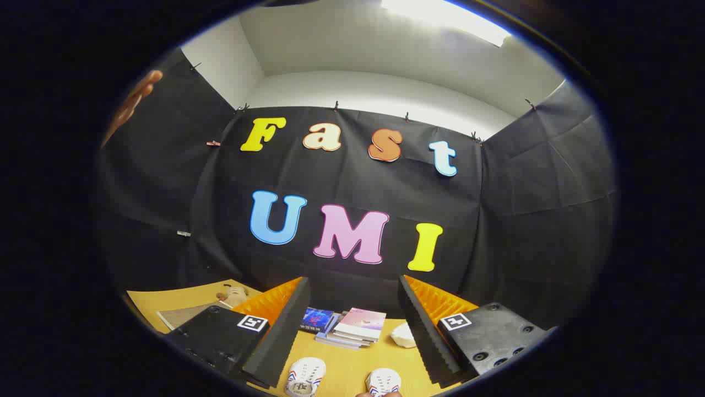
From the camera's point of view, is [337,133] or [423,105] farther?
[423,105]

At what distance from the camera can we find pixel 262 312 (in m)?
0.080

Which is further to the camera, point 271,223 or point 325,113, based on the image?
point 325,113

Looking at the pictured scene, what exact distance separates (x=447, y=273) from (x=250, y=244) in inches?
46.04

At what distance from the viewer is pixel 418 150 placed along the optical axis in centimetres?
100.4

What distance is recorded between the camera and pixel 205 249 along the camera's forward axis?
854 millimetres

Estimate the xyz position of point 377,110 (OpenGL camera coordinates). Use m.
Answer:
(0.168, 0.894, -1.288)

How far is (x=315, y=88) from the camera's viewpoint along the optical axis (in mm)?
1378

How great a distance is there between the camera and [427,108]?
1304mm

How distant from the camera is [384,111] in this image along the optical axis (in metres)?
1.280

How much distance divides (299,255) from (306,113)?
105.8cm

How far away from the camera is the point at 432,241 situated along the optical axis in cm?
91.6

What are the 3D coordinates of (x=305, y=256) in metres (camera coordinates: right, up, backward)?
(-0.275, -0.311, -0.901)

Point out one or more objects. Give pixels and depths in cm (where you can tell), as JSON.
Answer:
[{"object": "smooth yellow-tan wooden worktop", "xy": [347, 366]}, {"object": "flat grey-brown board", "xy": [182, 315]}, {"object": "bright ceiling light panel", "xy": [446, 19]}, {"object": "dark blue book", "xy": [315, 319], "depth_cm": 56.2}]

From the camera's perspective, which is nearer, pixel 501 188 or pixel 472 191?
pixel 501 188

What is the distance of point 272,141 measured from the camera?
41.15 inches

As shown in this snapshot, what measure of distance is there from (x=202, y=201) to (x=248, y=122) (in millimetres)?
778

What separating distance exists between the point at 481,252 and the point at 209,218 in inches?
69.30
